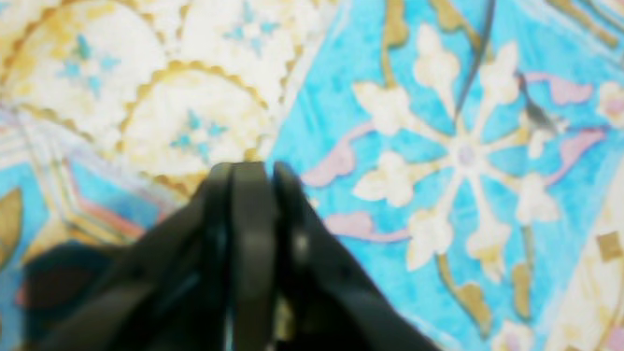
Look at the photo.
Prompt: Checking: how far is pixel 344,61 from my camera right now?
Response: 0.13 meters

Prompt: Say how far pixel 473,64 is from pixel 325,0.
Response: 0.04 meters

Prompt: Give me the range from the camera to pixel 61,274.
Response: 0.11 meters

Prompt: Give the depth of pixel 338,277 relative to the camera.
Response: 0.09 meters

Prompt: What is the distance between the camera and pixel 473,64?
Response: 0.15 meters

